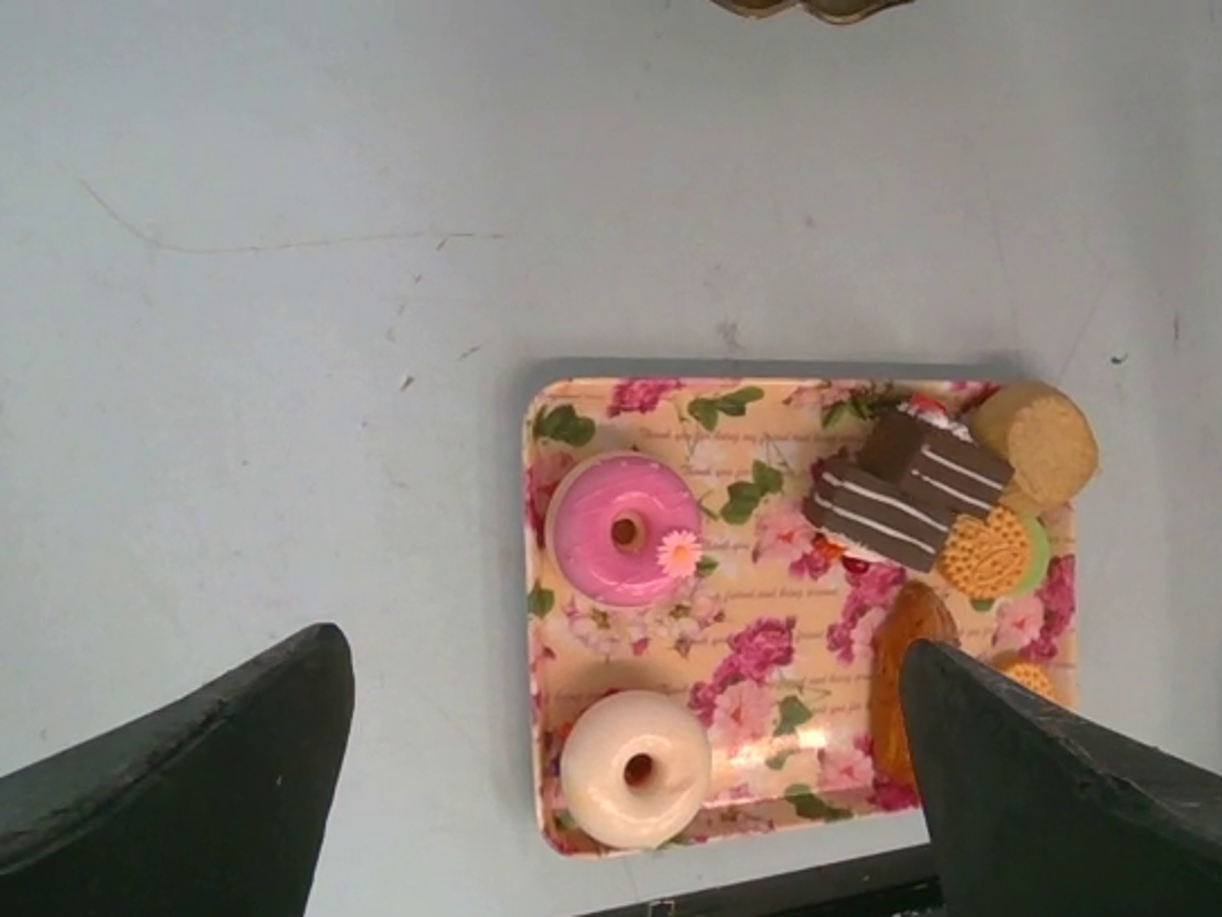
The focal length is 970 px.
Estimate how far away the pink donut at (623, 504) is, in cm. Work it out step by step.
Physical size ≈ 6.4 cm
Edge pixels: (594, 598), (647, 457)
Size in the image = sqrt((647 - 594)^2 + (598 - 457)^2) = 151 px
Distance from the camera = focal length * physical size / size in the image = 970 * 6.4 / 151 = 41.1 cm
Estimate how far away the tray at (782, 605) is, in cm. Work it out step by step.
Physical size ≈ 21.5 cm
Edge pixels: (759, 378), (759, 832)
Size in the image = 832 - 378 = 454 px
Distance from the camera = focal length * physical size / size in the image = 970 * 21.5 / 454 = 45.9 cm
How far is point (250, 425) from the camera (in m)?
0.39
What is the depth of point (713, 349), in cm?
45.8
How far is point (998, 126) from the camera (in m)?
0.51
